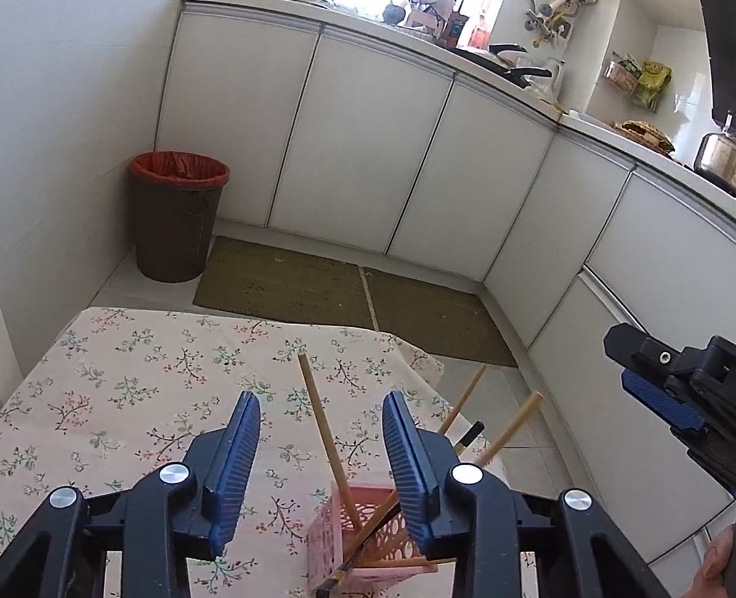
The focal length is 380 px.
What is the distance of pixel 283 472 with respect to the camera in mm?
353

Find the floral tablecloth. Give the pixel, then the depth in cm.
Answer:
(127, 388), 35.2 cm

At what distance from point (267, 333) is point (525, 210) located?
1.05m

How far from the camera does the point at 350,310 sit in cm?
110.4

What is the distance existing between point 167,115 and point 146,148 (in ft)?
0.38

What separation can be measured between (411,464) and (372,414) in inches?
15.45

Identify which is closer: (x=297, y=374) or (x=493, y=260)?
(x=297, y=374)

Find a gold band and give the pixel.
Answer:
(340,574)

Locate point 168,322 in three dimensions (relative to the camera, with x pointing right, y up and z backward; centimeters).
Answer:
(-26.0, -3.0, -44.9)

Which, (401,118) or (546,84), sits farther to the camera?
(546,84)

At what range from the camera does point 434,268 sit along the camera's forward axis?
1356 millimetres

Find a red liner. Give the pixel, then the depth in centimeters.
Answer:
[180,168], 92.3 centimeters

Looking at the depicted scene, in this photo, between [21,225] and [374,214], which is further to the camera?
[374,214]

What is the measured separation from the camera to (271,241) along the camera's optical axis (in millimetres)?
1215

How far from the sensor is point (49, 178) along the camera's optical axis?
44.9cm

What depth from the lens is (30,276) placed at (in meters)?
0.45

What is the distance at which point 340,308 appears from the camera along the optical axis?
3.609 ft

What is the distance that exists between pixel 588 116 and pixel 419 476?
62.66 inches

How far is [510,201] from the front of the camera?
4.003 feet

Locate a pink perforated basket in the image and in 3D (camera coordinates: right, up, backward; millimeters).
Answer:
(331, 542), at (-21, -172, -229)

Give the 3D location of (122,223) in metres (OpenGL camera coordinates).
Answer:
(-0.650, 0.209, -0.850)
